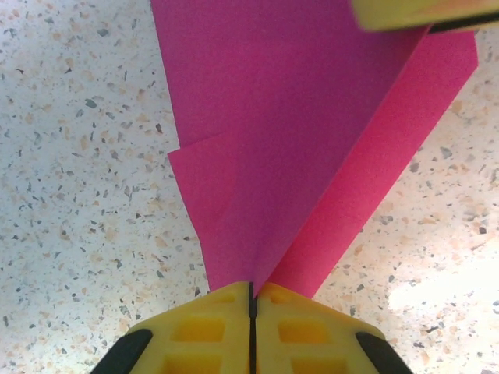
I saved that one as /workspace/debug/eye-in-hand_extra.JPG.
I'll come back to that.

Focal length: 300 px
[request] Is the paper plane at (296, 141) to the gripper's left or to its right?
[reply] right
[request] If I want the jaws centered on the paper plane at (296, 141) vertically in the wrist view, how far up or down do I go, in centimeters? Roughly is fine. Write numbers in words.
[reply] up by four centimetres
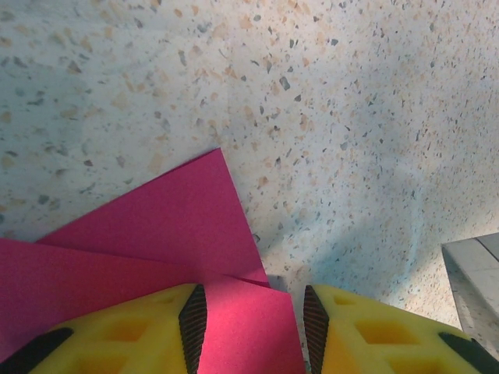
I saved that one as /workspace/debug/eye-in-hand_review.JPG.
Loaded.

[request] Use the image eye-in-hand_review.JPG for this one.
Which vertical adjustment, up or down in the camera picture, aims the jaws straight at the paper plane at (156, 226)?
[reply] up
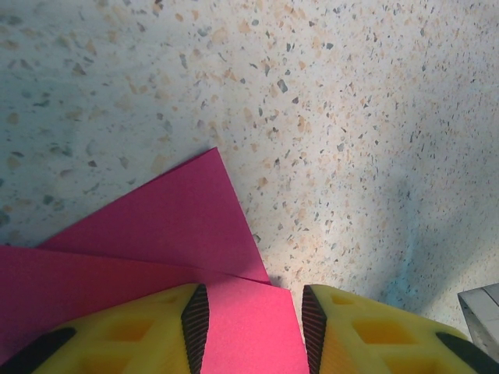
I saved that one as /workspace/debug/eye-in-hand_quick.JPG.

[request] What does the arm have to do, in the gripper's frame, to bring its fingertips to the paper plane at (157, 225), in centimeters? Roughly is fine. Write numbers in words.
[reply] left by three centimetres; up by three centimetres; back by zero centimetres
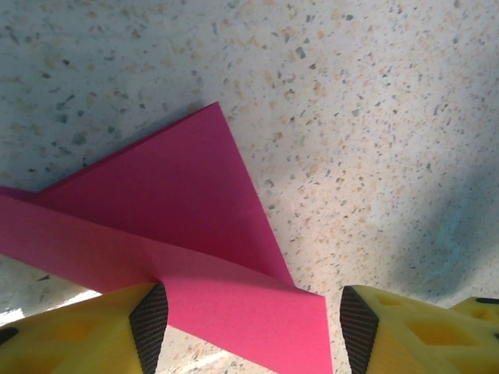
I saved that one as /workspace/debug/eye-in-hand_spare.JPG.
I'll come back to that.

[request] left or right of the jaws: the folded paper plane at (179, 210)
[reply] left
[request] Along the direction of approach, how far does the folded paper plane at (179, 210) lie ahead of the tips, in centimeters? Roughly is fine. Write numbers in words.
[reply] two centimetres
